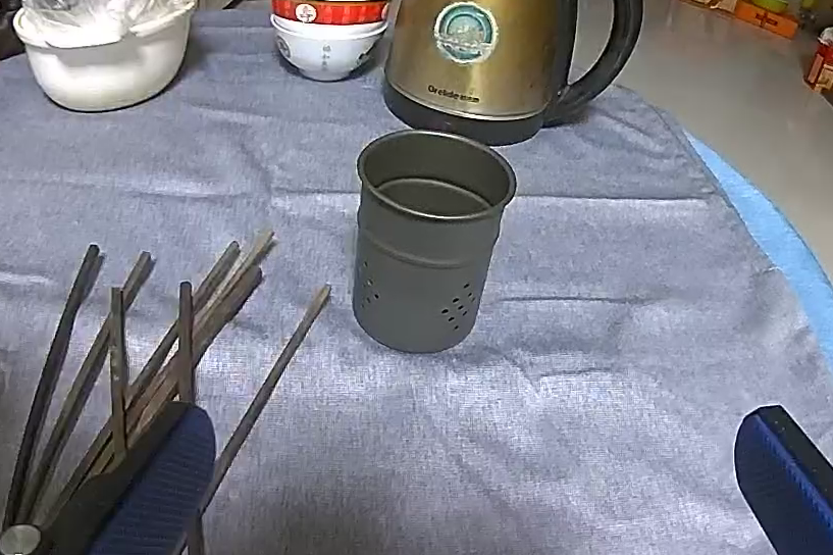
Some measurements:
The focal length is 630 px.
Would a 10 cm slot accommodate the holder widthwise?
yes
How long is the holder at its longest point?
12.2 cm
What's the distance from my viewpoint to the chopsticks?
29.8 cm
